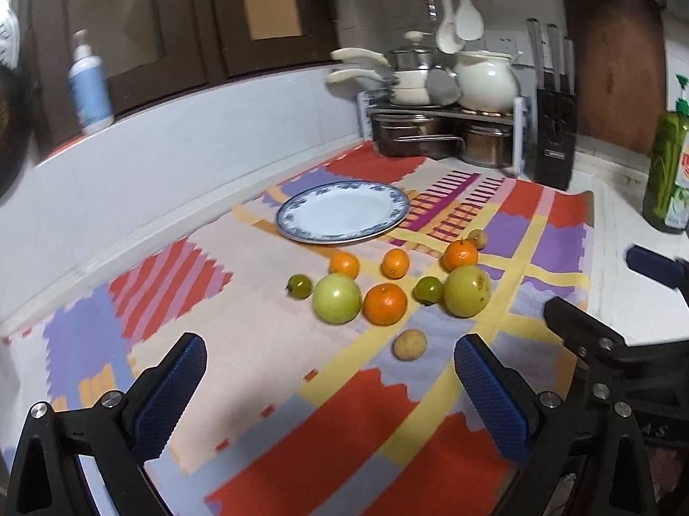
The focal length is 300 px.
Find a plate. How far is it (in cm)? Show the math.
Position in the image: (346, 212)
Edge pixels: (276, 221), (409, 203)
Apparent size = sqrt((409 - 276)^2 + (221 - 203)^2) = 134 px
True size ≈ 21.6 cm
Depth = focal length * true size / apparent size = 300 * 21.6 / 134 = 48.4 cm
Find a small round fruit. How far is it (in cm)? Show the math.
Position in the image: (384, 301)
Edge pixels: (364, 301), (406, 306)
Apparent size = sqrt((406 - 364)^2 + (306 - 301)^2) = 42 px
True size ≈ 4.1 cm
Depth = focal length * true size / apparent size = 300 * 4.1 / 42 = 29.3 cm
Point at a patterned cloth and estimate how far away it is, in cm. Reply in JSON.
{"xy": [307, 443], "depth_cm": 19.5}
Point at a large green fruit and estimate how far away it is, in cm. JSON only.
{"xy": [466, 288], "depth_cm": 25.6}
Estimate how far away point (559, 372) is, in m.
0.18
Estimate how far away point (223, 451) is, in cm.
19.3
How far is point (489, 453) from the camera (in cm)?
15.7
